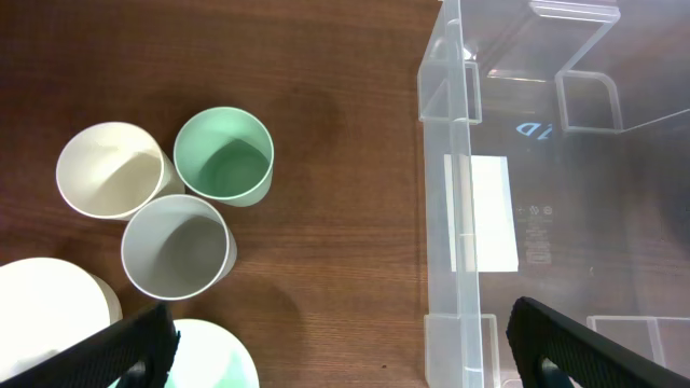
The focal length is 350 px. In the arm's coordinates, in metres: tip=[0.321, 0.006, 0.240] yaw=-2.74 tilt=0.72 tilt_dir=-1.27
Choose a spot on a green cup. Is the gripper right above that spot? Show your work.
Green cup: pixel (223, 143)
Spot straight below the gripper: (321, 296)
Offset right in the image ≈ -0.097 m
Offset up in the image ≈ 0.139 m
Image right, in the arm's axes = (cos(yaw), sin(yaw)) = (cos(-2.74), sin(-2.74)) = (-0.920, -0.391)
Image up, in the arm's axes = (-sin(yaw), cos(yaw)) = (0.391, -0.920)
Move = offset right · image right + offset up · image up = -0.097 · (-0.920, -0.391) + 0.139 · (0.391, -0.920) = (0.144, -0.090) m
Target = tip + move = (0.321, 0.006) + (0.144, -0.090) = (0.465, -0.084) m
Length of the move = √(0.144² + (-0.090)²) = 0.170 m
Lined up (within 0.02 m)? 0.170 ≥ 0.02, so no
